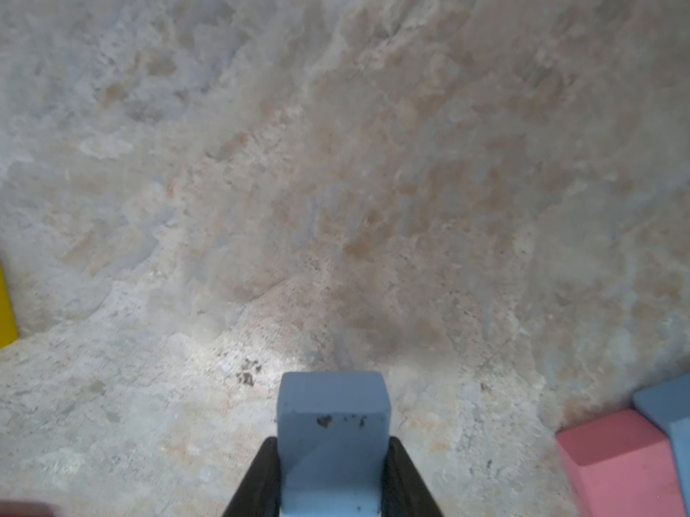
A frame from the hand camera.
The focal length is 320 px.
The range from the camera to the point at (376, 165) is 10.2 cm.
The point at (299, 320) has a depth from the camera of 11.4 cm.
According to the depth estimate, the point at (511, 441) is 12.6 cm from the camera.
